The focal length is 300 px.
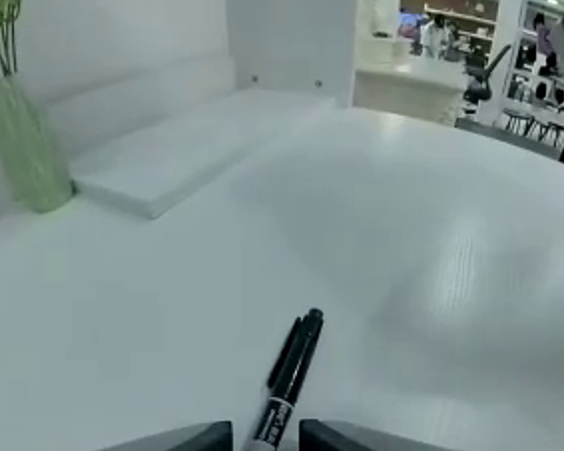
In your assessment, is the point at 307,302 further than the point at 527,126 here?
No

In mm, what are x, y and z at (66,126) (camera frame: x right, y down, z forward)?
(-268, -135, 331)

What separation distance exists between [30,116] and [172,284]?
206mm

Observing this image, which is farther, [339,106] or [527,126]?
[527,126]

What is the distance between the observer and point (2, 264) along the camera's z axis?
0.194 metres

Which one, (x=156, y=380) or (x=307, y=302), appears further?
(x=307, y=302)

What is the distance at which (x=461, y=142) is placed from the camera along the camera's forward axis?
1.350ft

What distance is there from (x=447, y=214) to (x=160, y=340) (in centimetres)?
24.2

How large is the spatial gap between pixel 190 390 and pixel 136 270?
99mm

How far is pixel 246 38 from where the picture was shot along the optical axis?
0.543m

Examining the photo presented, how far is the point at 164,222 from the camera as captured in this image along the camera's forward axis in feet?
0.761

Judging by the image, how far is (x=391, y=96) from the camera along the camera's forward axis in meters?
1.063

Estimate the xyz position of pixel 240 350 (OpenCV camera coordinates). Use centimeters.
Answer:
(-2.1, 6.1, 13.9)

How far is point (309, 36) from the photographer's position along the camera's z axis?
0.497m

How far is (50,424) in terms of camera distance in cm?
9.9

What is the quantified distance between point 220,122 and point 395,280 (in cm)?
32.9

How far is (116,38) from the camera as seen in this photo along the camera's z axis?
0.364 m

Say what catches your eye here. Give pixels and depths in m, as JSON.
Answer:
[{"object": "black pen", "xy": [287, 374], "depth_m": 0.122}]
